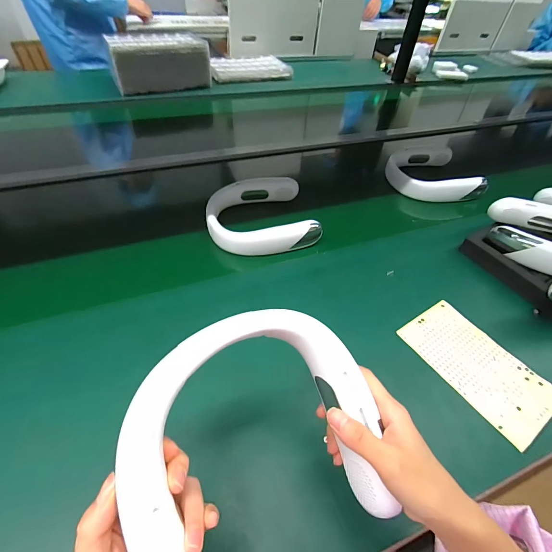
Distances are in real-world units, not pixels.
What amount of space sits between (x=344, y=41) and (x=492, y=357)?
1.650 metres

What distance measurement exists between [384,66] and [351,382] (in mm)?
1750

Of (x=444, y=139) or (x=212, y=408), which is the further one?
(x=444, y=139)

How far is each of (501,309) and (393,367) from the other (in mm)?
233

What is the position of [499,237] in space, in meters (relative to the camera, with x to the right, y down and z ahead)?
(0.404, -0.070, 0.551)

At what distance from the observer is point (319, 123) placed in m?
1.712

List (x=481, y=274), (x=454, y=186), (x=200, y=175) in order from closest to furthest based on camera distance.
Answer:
(x=481, y=274)
(x=454, y=186)
(x=200, y=175)

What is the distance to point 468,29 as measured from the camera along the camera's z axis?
1.643 m

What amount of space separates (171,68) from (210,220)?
0.814 metres

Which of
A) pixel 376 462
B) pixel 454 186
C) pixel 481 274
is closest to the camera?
pixel 376 462

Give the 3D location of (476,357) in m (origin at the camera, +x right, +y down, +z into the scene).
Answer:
(0.286, 0.116, 0.435)

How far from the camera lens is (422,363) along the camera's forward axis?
0.421 meters

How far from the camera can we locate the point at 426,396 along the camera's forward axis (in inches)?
15.74

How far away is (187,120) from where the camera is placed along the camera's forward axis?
121.9cm

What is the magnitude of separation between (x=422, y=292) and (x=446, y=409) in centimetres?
18.5

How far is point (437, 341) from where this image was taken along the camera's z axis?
0.449m

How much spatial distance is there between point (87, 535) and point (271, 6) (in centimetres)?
172.0

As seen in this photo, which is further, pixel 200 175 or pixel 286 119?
pixel 200 175

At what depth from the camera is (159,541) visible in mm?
167

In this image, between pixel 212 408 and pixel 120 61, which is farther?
pixel 120 61

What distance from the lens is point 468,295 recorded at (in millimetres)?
520

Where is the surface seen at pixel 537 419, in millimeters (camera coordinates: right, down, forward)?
(325, 178, 380)

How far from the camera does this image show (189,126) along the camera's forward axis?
1.242 metres
